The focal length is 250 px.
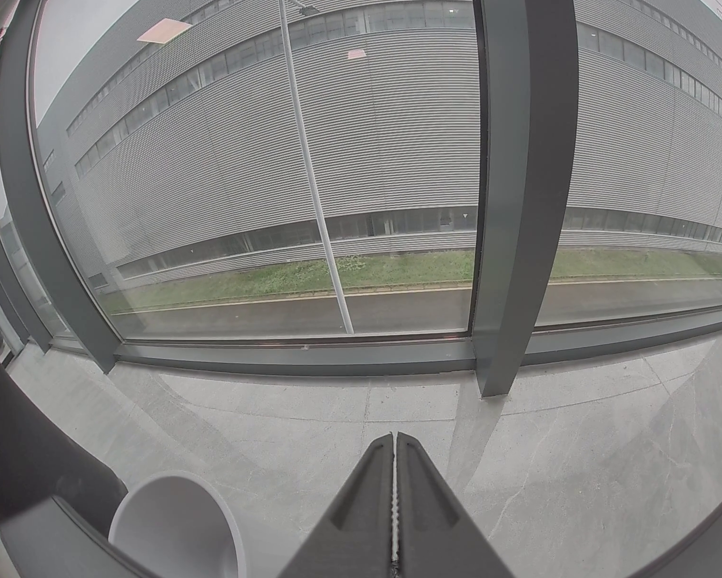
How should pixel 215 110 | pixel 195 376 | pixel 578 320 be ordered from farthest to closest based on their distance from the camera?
pixel 195 376, pixel 578 320, pixel 215 110

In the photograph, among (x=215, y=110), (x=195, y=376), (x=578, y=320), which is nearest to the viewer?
(x=215, y=110)

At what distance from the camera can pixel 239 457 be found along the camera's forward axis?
45.6 cm

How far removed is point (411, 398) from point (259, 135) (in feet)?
2.06

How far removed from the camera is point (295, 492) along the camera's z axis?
0.38 meters

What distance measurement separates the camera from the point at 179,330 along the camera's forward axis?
0.76m

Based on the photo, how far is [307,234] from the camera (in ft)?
1.68

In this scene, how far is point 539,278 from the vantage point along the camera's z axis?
303 mm

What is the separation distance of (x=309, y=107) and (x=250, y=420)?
67.8cm

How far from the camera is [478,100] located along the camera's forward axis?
328mm

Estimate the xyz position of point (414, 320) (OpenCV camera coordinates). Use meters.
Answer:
(0.132, 0.077, 0.595)

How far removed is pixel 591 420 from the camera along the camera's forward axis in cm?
34.7

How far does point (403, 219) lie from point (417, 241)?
5.3 cm

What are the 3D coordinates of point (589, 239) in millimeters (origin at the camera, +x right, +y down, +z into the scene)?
(498, -119, 402)

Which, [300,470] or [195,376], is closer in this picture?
[300,470]

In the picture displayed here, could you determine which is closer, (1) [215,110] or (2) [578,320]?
(1) [215,110]

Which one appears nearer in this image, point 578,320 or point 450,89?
point 450,89

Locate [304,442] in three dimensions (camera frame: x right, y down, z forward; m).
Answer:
(-0.130, 0.328, 0.474)

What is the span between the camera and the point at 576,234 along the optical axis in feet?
1.33

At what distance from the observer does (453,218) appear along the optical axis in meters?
0.45

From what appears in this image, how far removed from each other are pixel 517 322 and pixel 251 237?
1.841ft

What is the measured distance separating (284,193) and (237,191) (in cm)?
10.8

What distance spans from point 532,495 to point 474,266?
1.523 feet
